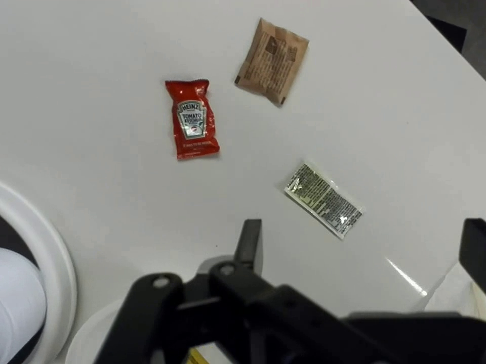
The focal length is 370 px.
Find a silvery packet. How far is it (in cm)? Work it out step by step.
Location: (325, 200)
Edges: (292, 174), (353, 225)
Apparent span = √((353 − 292)² + (225 − 174)²) = 80 px
Actual span ≈ 8.0 cm
Depth = focal length × actual span ÷ apparent span = 370 × 8.0 ÷ 80 = 37.0 cm
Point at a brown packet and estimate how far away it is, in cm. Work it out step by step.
Location: (273, 62)
Edges: (257, 94), (286, 30)
Apparent span = √((286 − 257)² + (94 − 30)²) = 70 px
Actual span ≈ 6.3 cm
Depth = focal length × actual span ÷ apparent span = 370 × 6.3 ÷ 70 = 33.3 cm
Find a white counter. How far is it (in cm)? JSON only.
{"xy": [93, 61], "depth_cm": 32.7}
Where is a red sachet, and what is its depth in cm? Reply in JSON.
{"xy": [193, 120], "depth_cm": 33.4}
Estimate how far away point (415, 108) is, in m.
0.356
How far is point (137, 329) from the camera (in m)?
0.089
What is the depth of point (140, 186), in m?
0.346
